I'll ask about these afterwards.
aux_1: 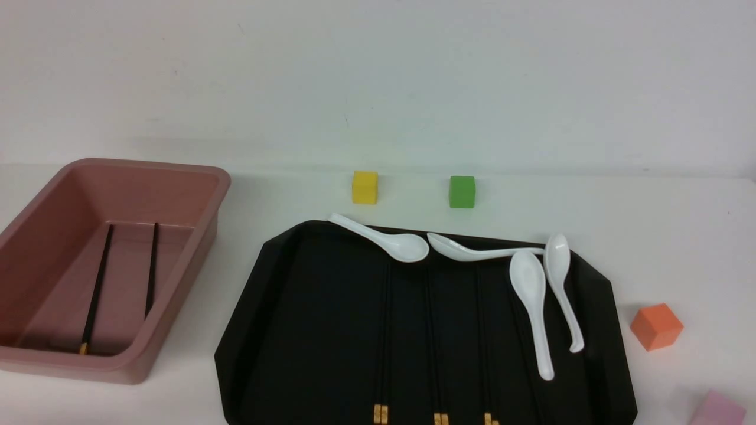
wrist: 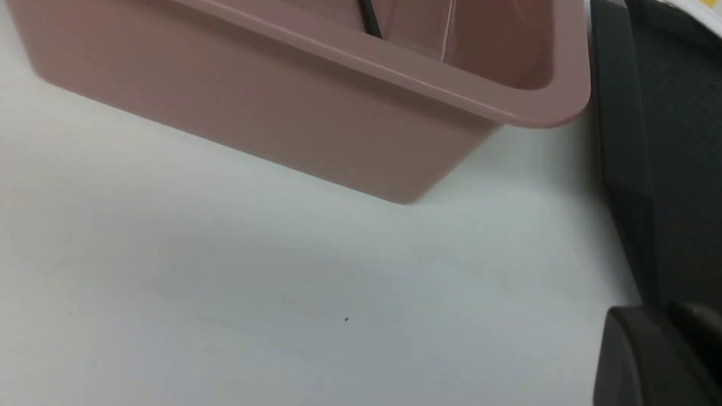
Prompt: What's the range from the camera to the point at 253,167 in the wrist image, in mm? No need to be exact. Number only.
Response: 280

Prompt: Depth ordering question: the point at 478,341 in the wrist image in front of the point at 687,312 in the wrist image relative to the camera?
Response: No.

